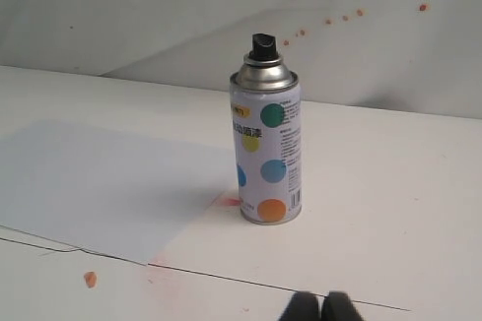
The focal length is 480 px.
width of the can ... 0.059 m
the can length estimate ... 0.168 m
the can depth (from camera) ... 0.417 m
